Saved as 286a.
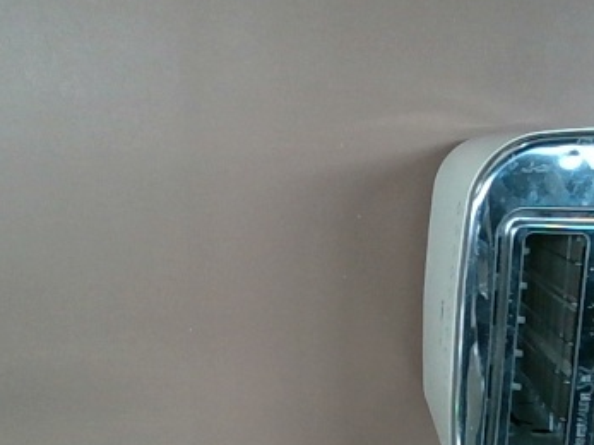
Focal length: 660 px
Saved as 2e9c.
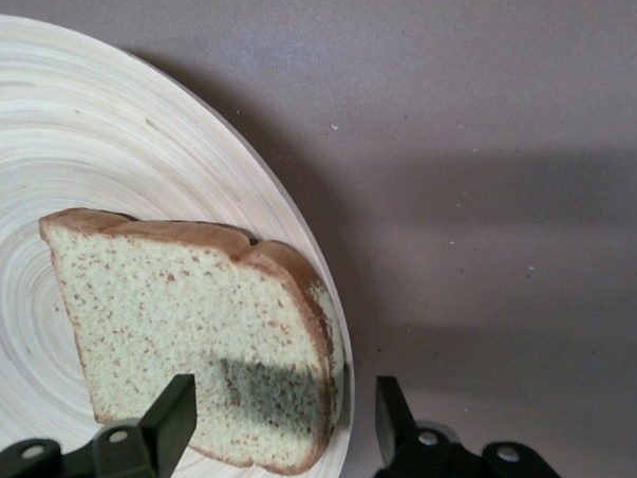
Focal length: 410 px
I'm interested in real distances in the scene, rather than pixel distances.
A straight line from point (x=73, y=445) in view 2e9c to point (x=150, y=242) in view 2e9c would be eighteen centimetres long.
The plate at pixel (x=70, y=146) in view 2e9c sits eighteen centimetres from the camera.
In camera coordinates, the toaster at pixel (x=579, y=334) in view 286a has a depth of thirty-seven centimetres.
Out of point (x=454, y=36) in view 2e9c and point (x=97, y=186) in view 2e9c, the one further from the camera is point (x=97, y=186) in view 2e9c.
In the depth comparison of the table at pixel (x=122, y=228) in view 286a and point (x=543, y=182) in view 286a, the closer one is point (x=543, y=182) in view 286a.
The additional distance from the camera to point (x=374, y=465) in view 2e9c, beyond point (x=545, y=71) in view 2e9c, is seven centimetres.
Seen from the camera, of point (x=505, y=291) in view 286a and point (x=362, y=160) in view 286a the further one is point (x=362, y=160) in view 286a.
